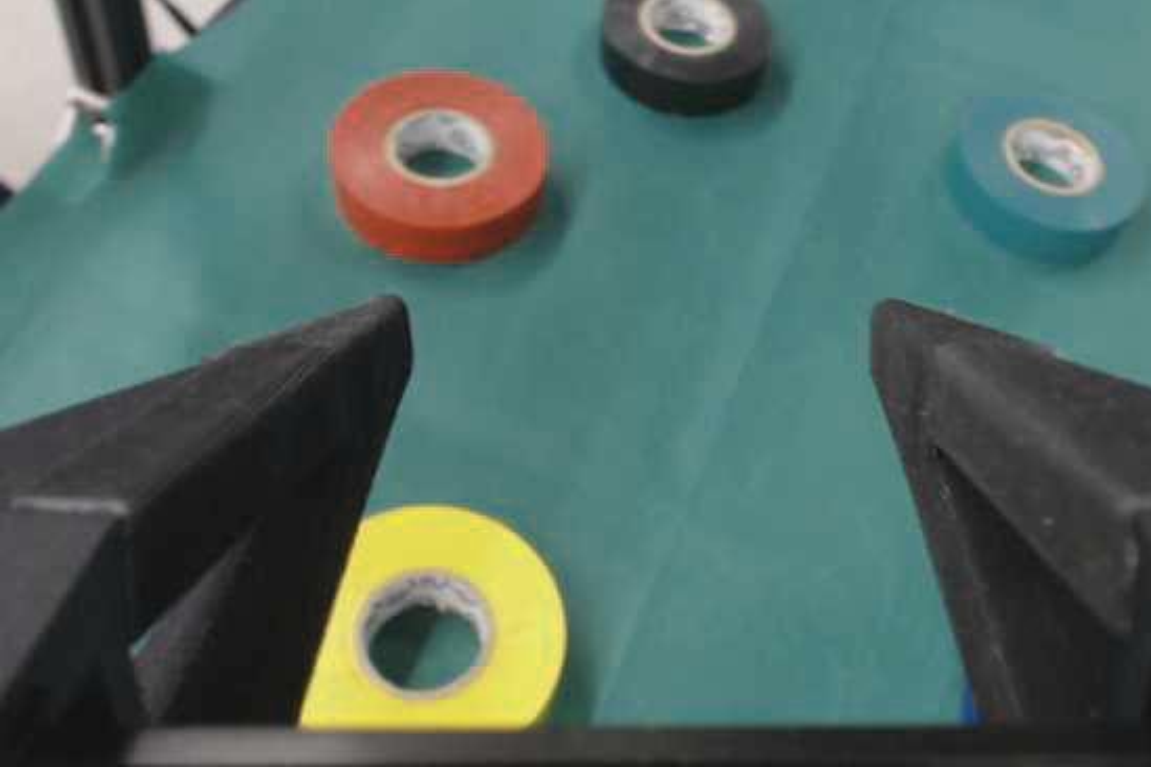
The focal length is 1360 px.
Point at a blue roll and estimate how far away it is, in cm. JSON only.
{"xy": [1045, 174], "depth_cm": 49.3}
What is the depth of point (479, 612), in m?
0.352
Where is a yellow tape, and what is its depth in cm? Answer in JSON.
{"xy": [426, 556], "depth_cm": 35.3}
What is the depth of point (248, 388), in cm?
11.6
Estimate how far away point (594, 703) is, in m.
0.353
